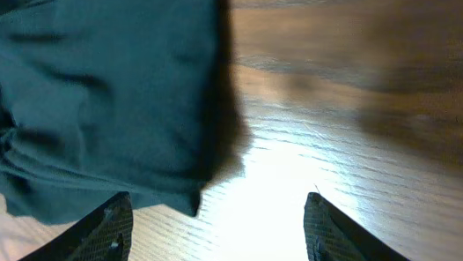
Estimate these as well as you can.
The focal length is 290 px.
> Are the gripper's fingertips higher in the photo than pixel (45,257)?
Yes.
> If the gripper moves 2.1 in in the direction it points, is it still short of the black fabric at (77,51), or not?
Yes.
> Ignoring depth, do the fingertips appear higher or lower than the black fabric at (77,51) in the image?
Lower.
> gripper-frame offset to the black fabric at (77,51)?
Left: 3.8 in, up: 1.1 in, forward: 4.7 in.
